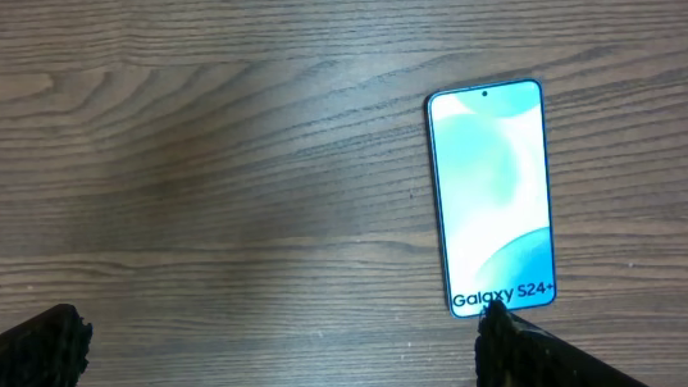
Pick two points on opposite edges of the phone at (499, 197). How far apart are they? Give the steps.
True size ~ 7.6 cm
Endpoints: (436, 204), (547, 192)
Apparent size = sqrt((547 - 436)**2 + (204 - 192)**2) = 112 px
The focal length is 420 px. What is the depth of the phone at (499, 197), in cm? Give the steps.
Depth = focal length * true size / apparent size = 420 * 7.6 / 112 = 28.5 cm
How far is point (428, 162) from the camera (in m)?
0.284
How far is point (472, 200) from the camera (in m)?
0.280
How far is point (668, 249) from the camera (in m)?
0.296
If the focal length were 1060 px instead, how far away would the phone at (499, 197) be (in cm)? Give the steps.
Depth = focal length * true size / apparent size = 1060 * 7.6 / 112 = 71.9 cm
